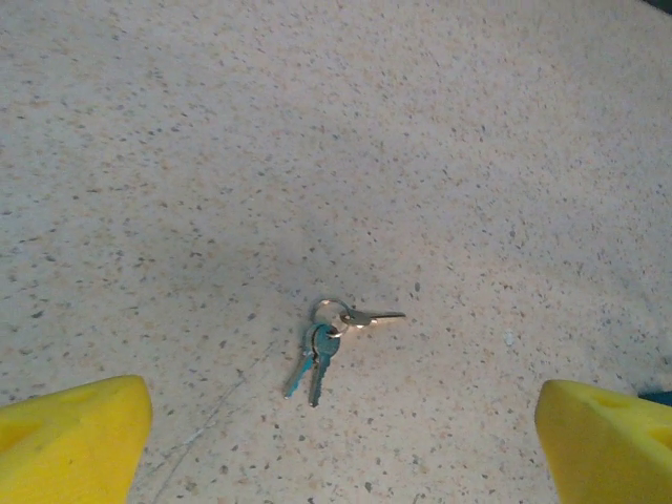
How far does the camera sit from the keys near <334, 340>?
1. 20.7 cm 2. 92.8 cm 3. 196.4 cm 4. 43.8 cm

1

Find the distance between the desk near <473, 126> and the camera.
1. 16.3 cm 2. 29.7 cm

2

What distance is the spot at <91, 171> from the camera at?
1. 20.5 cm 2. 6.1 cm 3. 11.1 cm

1

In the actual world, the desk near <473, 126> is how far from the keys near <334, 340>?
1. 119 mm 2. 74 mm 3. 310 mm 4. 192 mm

4

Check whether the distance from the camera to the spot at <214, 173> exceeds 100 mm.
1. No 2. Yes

2

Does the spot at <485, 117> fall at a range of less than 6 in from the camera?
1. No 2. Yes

1

